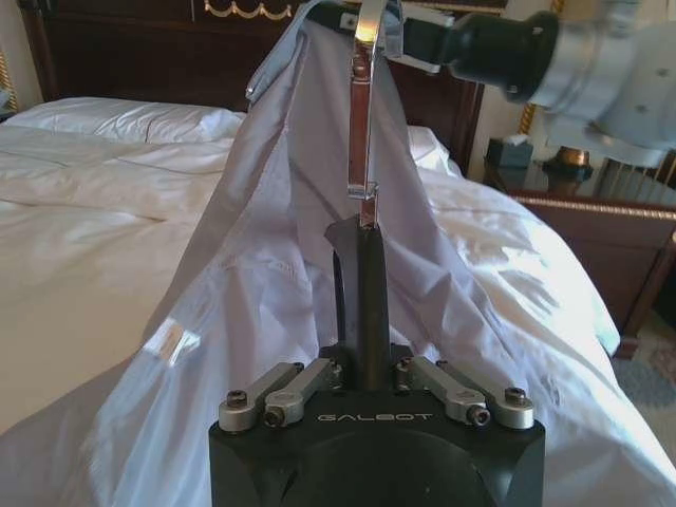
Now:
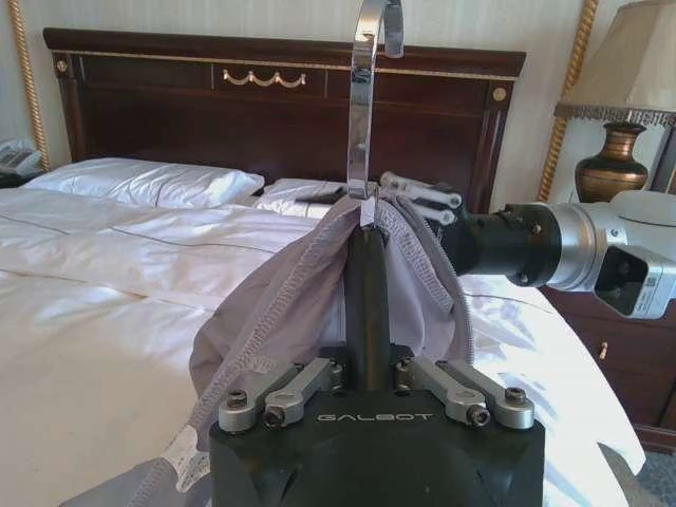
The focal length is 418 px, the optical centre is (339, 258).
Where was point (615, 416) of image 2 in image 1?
[597, 306]
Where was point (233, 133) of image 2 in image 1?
[217, 69]
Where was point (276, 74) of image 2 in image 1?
[260, 5]
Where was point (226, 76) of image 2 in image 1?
[207, 7]
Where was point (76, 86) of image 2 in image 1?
[41, 16]
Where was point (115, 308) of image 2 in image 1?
[139, 229]
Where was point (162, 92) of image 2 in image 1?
[138, 25]
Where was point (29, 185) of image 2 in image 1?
[6, 124]
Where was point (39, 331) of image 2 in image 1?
[72, 249]
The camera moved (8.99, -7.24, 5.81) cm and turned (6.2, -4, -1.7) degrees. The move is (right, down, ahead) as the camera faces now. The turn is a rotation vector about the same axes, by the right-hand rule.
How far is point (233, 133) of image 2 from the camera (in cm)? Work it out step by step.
In image 1: (217, 69)
Lens distortion: small
With the camera's turn undone = (217, 69) rotated by (-6.2, 4, 1.7) degrees = (257, 121)
Shift in x = 257 - 233 = 24 px
Pixels from centre = 257 - 339 = -82 px
Depth = (focal length * move right - pixels from centre * move ahead) / shift = (418 * 8.99 - (-82) * 5.81) / 24 = (3757.82 - (-476.42)) / 24 = 4234.24 / 24 = 176.4 cm
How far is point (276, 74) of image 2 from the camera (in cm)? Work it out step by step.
In image 1: (260, 5)
Lens distortion: small
With the camera's turn undone = (260, 5) rotated by (-6.2, 4, 1.7) degrees = (300, 64)
Shift in x = 300 - 276 = 24 px
Pixels from centre = 300 - 339 = -39 px
Depth = (focal length * move right - pixels from centre * move ahead) / shift = (418 * 8.99 - (-39) * 5.81) / 24 = (3757.82 - (-226.59)) / 24 = 3984.41 / 24 = 166.0 cm
